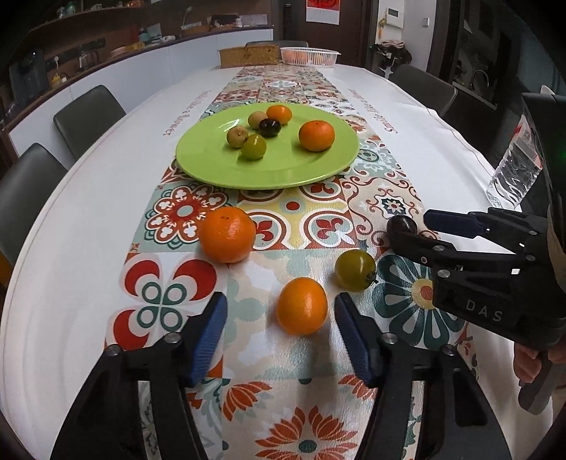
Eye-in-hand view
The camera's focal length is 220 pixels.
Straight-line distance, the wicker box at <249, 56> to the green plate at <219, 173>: 86 centimeters.
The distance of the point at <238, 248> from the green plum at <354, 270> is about 7 centimeters.
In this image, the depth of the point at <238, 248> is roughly 14 centimeters.
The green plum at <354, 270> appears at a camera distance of 13 centimeters.
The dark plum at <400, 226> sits 15 centimeters from the camera.
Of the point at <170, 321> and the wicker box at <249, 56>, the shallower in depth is the point at <170, 321>.
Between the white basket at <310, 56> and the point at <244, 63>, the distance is 28 centimeters.
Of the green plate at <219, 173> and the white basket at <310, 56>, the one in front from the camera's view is the green plate.
